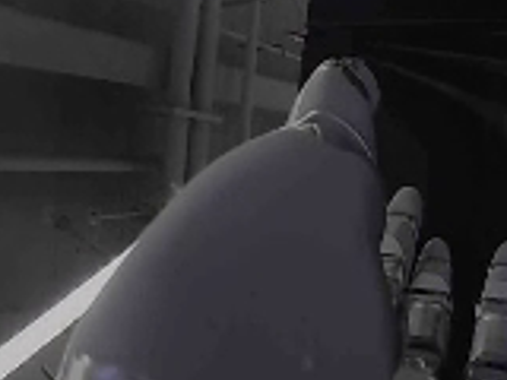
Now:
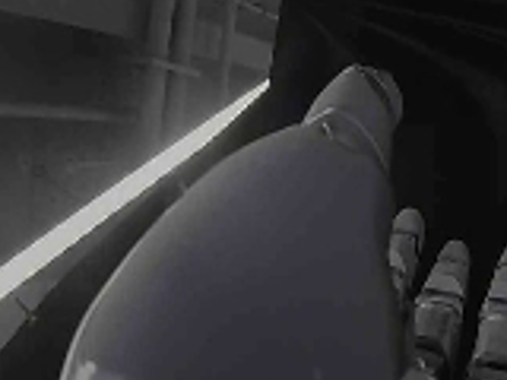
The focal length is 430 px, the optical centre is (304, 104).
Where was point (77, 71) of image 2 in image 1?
[99, 123]
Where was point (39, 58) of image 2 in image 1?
[60, 112]
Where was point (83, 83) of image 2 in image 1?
[106, 135]
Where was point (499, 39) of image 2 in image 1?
out of view
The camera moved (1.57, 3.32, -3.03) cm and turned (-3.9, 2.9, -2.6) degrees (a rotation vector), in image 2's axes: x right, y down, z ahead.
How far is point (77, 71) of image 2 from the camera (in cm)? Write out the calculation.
Same point in image 1: (99, 123)
Lens distortion: too large to triangulate
Depth by eye ≈ 244.9 cm
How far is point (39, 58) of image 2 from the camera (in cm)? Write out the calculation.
Same point in image 1: (60, 112)
Lens distortion: too large to triangulate
Depth by eye ≈ 218.9 cm
